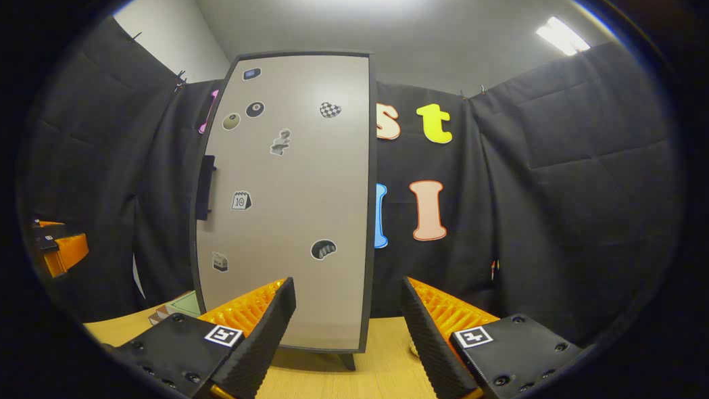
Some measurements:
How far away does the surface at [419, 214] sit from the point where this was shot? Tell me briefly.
Depth: 94.1 cm.
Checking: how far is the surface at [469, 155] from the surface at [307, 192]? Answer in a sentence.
They're about 86.5 cm apart.
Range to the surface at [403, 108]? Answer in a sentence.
Its depth is about 100.0 cm.
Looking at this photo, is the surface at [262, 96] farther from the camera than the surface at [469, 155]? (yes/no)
No
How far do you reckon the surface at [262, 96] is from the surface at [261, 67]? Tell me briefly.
Roughly 11.8 cm.
